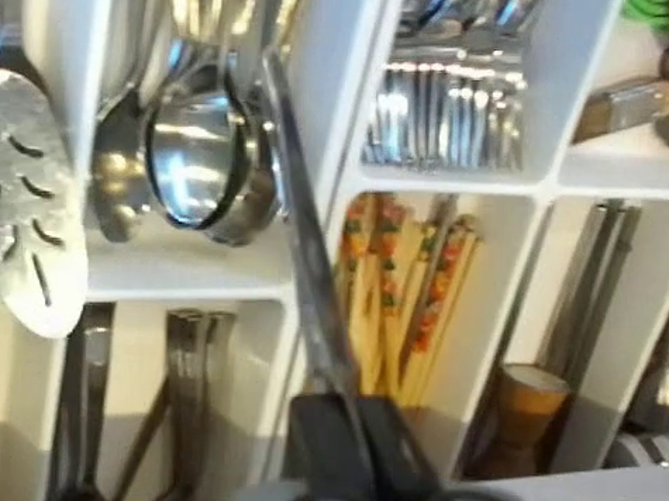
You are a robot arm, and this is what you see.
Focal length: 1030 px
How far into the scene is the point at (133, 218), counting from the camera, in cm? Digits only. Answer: 46.9
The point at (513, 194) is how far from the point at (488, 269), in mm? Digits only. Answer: 53
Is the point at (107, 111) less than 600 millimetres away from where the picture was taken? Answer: Yes.
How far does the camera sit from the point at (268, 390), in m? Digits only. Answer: 0.527
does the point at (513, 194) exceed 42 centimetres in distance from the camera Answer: Yes.
